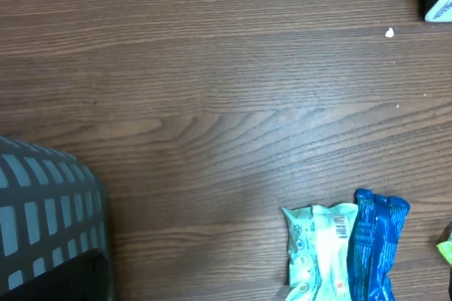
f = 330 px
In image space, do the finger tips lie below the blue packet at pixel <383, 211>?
yes

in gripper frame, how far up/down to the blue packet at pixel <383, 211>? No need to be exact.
down by 145 mm

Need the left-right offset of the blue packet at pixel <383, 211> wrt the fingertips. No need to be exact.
right by 122 mm

